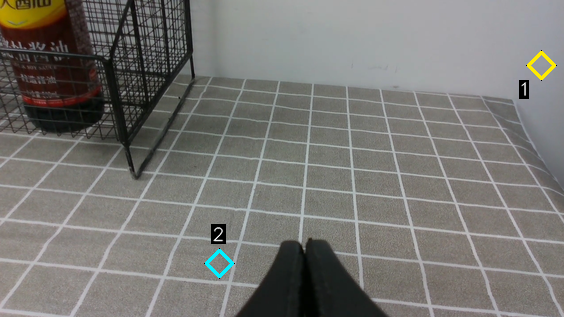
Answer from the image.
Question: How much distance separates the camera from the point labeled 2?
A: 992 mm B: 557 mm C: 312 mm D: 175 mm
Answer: C

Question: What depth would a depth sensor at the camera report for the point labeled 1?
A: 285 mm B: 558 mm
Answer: B

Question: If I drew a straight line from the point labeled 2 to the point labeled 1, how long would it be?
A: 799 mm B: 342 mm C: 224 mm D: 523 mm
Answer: D

